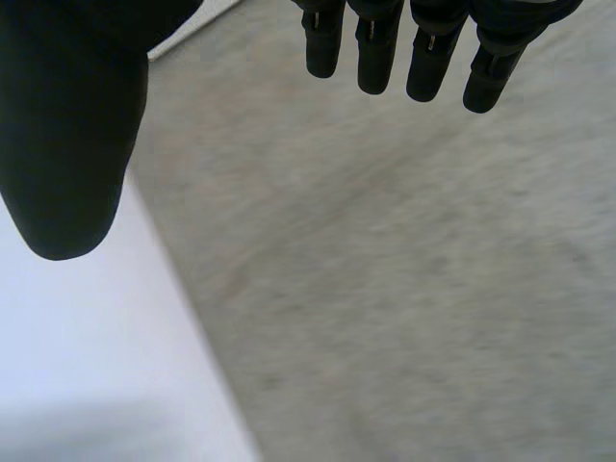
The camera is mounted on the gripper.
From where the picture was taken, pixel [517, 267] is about 22.5 in away.
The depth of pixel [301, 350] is 23.9 in.
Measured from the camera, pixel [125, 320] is 18.4 in away.
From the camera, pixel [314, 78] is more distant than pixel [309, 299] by 5.9 in.
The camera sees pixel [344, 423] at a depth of 22.0 in.
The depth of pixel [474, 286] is 22.7 in.
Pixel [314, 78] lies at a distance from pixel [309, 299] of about 17.9 in.
